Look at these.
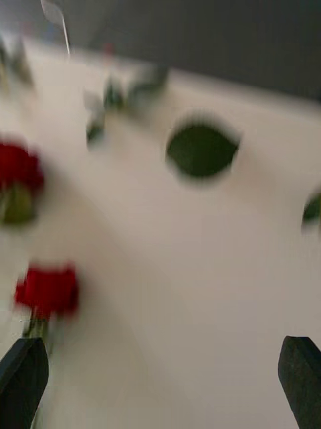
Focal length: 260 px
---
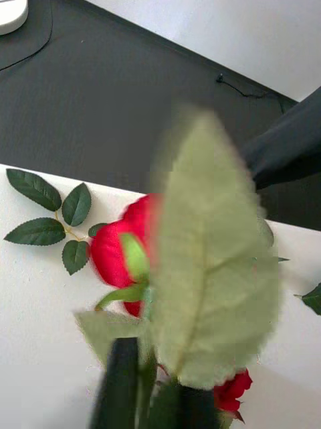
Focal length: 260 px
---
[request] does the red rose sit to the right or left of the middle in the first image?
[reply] left
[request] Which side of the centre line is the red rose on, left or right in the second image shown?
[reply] right
